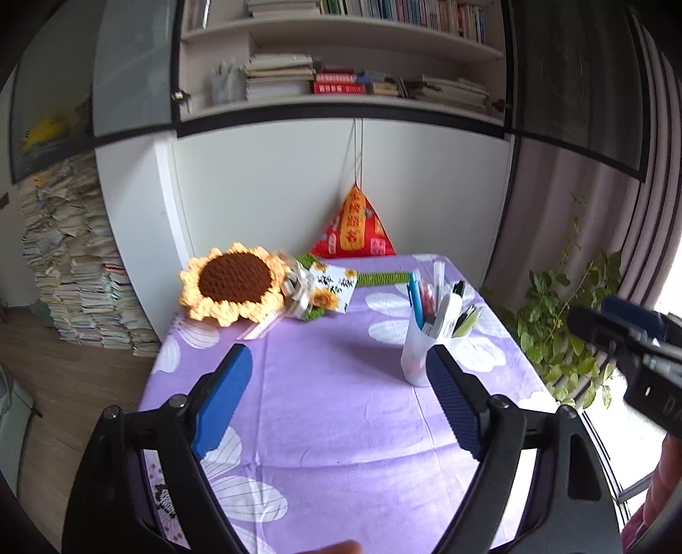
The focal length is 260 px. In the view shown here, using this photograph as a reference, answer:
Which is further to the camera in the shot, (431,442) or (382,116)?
(382,116)

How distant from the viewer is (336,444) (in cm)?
24.7

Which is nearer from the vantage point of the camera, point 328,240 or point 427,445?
point 427,445

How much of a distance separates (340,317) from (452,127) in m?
0.643

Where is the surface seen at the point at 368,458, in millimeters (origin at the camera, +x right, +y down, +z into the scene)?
(28, 193, 232)

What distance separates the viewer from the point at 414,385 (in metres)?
0.313

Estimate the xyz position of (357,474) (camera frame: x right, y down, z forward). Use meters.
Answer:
(0.016, 0.203, 0.216)

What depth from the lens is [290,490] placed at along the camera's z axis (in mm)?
197

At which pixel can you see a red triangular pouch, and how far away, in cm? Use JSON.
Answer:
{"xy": [356, 230], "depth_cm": 61.8}

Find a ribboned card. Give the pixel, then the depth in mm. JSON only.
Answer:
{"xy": [330, 292], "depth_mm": 438}

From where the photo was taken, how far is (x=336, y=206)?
2.356 ft

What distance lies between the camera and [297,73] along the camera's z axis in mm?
535

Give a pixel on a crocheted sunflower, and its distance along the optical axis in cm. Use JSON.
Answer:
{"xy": [235, 289], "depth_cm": 38.6}

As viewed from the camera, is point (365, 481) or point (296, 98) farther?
point (296, 98)

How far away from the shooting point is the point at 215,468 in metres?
0.205

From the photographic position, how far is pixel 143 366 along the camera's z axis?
861 mm

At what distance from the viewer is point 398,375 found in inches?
12.93

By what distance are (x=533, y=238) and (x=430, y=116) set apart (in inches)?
21.10

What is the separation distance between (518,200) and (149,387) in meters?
1.142

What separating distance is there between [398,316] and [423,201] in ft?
1.514
